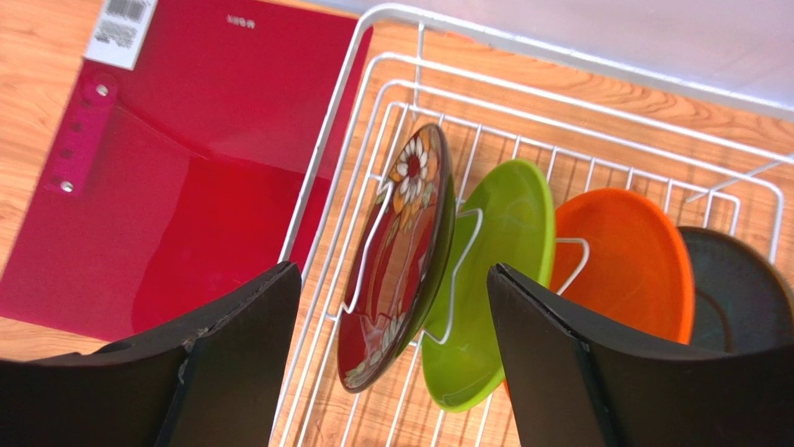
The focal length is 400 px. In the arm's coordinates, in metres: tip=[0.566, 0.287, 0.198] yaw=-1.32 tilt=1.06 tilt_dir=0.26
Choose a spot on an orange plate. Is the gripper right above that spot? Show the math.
Orange plate: pixel (620, 261)
Spot straight below the gripper: (397, 282)
Offset right in the picture ≈ 0.121 m
Offset up in the picture ≈ 0.007 m
Picture right, in the arm's axes = (cos(yaw), sin(yaw)) = (cos(-1.32), sin(-1.32)) = (0.248, -0.969)
Picture up, in the arm's axes = (-sin(yaw), cos(yaw)) = (0.969, 0.248)
Move = offset right · picture right + offset up · picture up = 0.121 · (0.248, -0.969) + 0.007 · (0.969, 0.248) = (0.037, -0.116) m
Goal = tip + move = (0.566, 0.287) + (0.037, -0.116) = (0.603, 0.171) m
Length of the move = √(0.037² + (-0.116)²) = 0.122 m
Lined up (within 0.02 m)? 0.122 ≥ 0.02, so no
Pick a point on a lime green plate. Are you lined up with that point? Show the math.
Lime green plate: pixel (515, 220)
Spot straight below the gripper: (397, 282)
Offset right in the picture ≈ 0.063 m
Offset up in the picture ≈ 0.028 m
Picture right, in the arm's axes = (cos(yaw), sin(yaw)) = (cos(-1.32), sin(-1.32)) = (0.248, -0.969)
Picture up, in the arm's axes = (-sin(yaw), cos(yaw)) = (0.969, 0.248)
Move = offset right · picture right + offset up · picture up = 0.063 · (0.248, -0.969) + 0.028 · (0.969, 0.248) = (0.043, -0.054) m
Goal = tip + move = (0.566, 0.287) + (0.043, -0.054) = (0.609, 0.233) m
Length of the move = √(0.043² + (-0.054)²) = 0.069 m
Lined up (within 0.02 m)? 0.069 ≥ 0.02, so no
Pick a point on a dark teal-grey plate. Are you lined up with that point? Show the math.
Dark teal-grey plate: pixel (736, 288)
Spot straight below the gripper: (397, 282)
Offset right in the picture ≈ 0.178 m
Offset up in the picture ≈ -0.009 m
Picture right, in the arm's axes = (cos(yaw), sin(yaw)) = (cos(-1.32), sin(-1.32)) = (0.248, -0.969)
Picture up, in the arm's axes = (-sin(yaw), cos(yaw)) = (0.969, 0.248)
Move = offset right · picture right + offset up · picture up = 0.178 · (0.248, -0.969) + (-0.009) · (0.969, 0.248) = (0.035, -0.175) m
Goal = tip + move = (0.566, 0.287) + (0.035, -0.175) = (0.601, 0.112) m
Length of the move = √(0.035² + (-0.175)²) = 0.178 m
Lined up (within 0.02 m)? 0.178 ≥ 0.02, so no
